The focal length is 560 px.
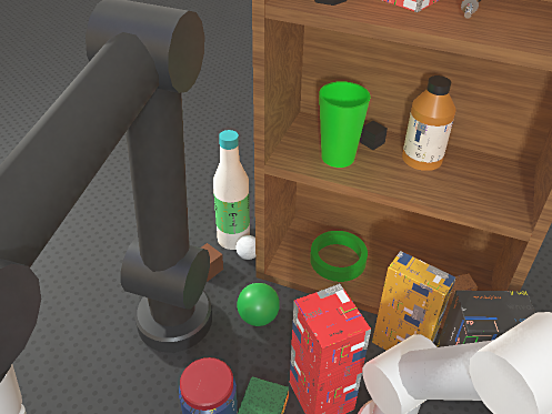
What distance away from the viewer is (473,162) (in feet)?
2.656

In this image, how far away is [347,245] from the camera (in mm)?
1006

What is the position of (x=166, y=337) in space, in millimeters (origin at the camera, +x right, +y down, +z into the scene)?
(-162, 193, 840)

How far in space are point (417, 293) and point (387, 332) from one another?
115mm

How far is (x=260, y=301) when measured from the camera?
857 mm

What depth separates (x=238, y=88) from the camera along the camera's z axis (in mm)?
1436

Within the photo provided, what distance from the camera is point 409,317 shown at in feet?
2.595

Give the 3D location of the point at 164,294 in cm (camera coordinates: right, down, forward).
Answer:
(-15.3, 12.1, 78.1)

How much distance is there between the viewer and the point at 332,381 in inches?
27.95

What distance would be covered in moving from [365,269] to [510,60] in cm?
48.0

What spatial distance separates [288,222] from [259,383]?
319 mm

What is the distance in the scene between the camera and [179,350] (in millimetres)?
857

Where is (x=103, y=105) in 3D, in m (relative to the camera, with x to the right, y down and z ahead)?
(-0.159, -0.093, 0.519)

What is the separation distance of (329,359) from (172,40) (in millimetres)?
401

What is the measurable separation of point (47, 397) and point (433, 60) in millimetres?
718

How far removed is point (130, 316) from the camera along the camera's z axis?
2.984 feet

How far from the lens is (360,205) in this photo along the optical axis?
0.986 metres
